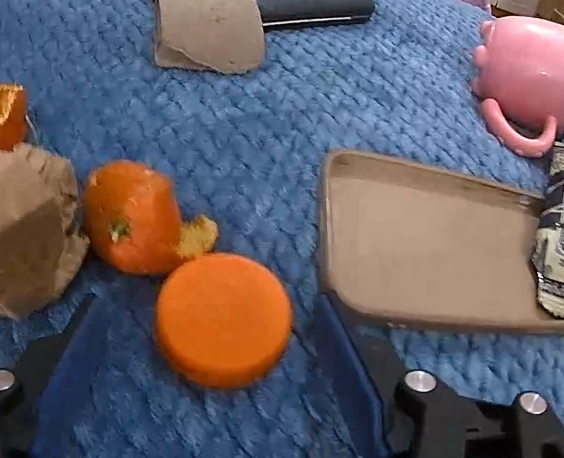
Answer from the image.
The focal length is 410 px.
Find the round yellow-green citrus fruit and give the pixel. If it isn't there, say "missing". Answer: missing
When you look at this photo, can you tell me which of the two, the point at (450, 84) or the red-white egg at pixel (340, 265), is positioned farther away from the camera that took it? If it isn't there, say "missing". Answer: missing
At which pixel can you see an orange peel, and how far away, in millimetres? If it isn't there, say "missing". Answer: (135, 218), 117 millimetres
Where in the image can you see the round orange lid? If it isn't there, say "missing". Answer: (223, 311)
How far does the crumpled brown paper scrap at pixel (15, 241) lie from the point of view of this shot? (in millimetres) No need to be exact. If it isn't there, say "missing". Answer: Approximately 86 millimetres
